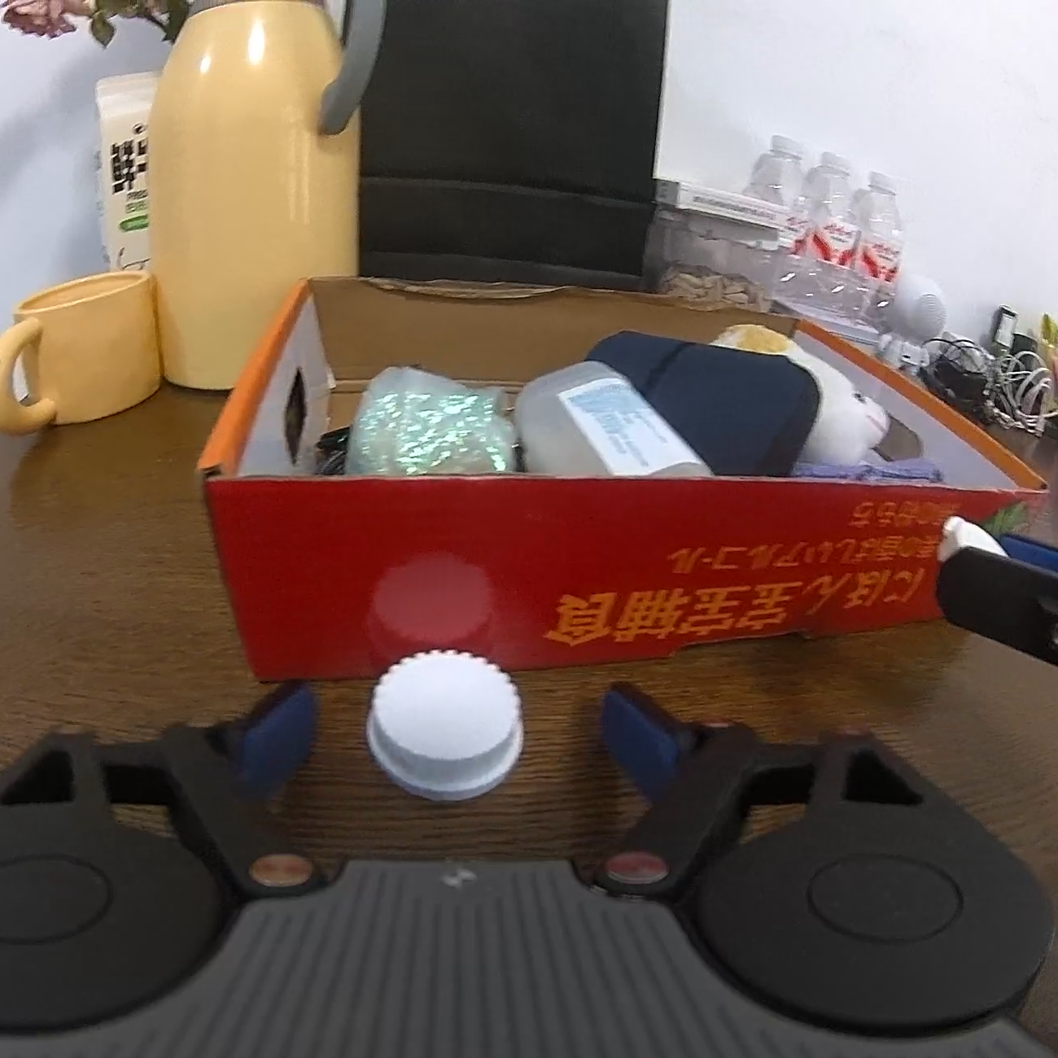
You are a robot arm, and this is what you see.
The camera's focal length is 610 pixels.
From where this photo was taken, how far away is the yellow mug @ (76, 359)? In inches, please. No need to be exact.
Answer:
12 inches
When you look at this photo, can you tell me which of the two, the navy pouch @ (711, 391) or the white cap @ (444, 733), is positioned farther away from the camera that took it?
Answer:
The navy pouch
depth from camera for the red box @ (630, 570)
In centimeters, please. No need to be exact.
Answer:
16 centimeters
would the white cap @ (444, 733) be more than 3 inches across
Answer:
No
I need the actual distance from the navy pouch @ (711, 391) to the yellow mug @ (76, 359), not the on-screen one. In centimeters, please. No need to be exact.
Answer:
34 centimeters
